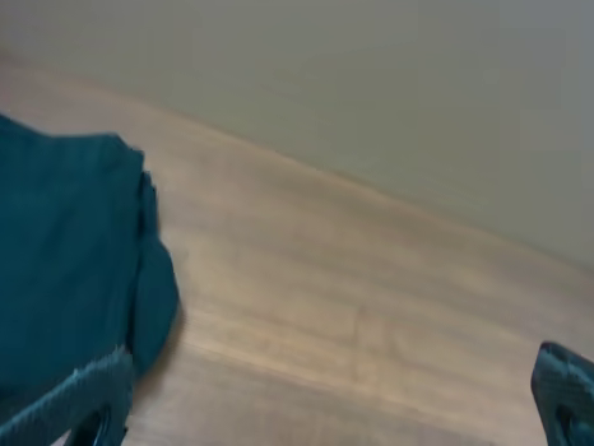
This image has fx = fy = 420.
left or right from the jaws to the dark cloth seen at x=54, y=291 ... left
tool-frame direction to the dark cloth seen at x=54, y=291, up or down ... down
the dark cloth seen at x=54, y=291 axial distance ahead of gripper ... 5 in
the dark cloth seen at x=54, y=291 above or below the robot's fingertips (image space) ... above
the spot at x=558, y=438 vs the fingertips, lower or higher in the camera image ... lower
